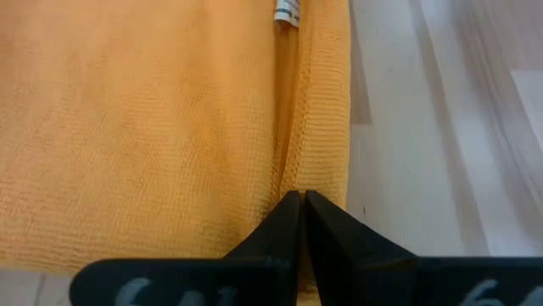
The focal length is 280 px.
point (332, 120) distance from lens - 4.5 in
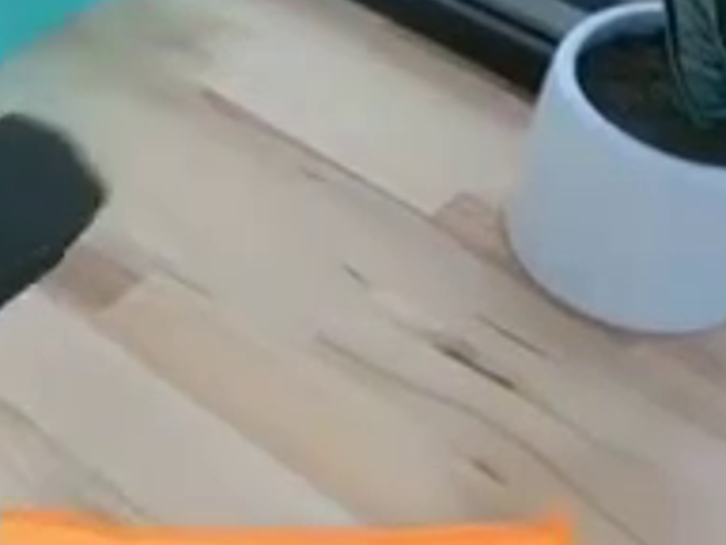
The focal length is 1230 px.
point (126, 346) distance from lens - 16.7 in
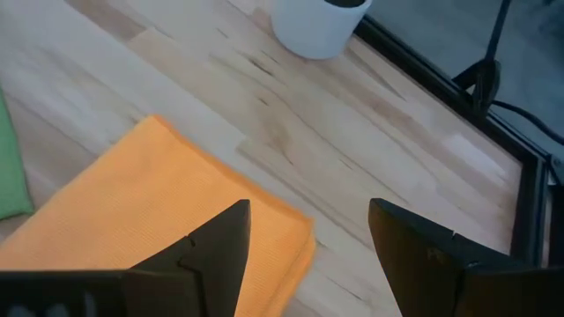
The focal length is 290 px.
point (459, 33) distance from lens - 78.6 in
